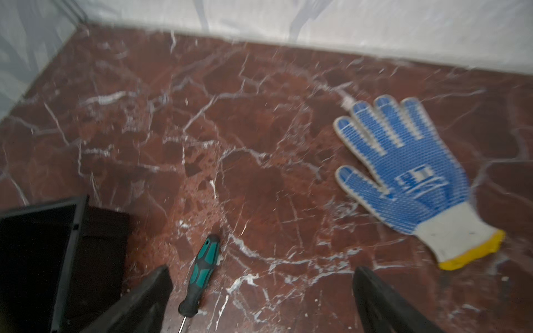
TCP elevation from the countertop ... 154 mm
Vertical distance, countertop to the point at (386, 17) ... 30 mm
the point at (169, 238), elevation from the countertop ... 0 mm
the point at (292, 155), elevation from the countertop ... 0 mm
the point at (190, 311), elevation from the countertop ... 17 mm
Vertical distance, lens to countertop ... 259 mm
